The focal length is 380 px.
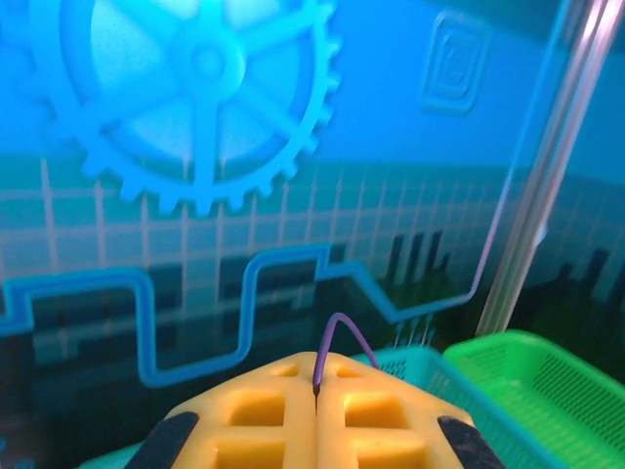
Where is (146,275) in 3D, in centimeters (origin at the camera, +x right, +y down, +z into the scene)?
(-16.5, 4.1, 37.9)

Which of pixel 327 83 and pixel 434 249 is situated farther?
pixel 434 249

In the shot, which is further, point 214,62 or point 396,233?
point 396,233

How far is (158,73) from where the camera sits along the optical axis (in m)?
0.322

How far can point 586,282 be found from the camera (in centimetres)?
65.0

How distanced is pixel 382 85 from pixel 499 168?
0.302 m

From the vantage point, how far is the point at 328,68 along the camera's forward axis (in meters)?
0.405

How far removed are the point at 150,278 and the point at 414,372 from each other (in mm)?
442

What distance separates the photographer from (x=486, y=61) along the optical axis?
525mm

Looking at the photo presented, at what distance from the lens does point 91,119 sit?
0.308 m

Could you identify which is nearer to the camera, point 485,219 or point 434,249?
point 434,249

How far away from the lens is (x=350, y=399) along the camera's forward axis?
0.228 ft

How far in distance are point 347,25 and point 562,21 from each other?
406mm

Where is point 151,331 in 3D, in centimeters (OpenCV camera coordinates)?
(-17.1, 10.4, 40.3)

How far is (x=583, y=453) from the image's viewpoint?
596 millimetres

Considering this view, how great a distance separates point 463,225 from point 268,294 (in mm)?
363

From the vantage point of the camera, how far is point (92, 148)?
31.5cm

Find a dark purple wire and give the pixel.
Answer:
[323, 354]
